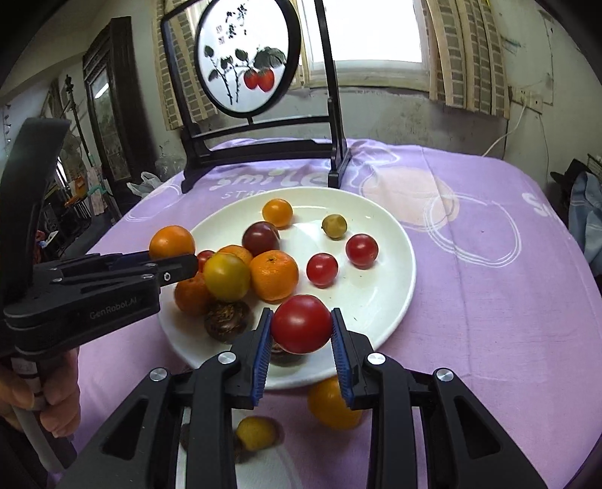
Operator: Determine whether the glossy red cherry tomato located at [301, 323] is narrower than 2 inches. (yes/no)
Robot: Yes
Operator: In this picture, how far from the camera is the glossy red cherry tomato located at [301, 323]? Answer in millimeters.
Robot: Around 104 millimeters
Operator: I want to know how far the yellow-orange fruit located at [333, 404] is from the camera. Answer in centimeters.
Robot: Around 11.7 centimeters
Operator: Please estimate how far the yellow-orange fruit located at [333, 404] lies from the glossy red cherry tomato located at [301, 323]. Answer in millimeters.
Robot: Around 62 millimeters
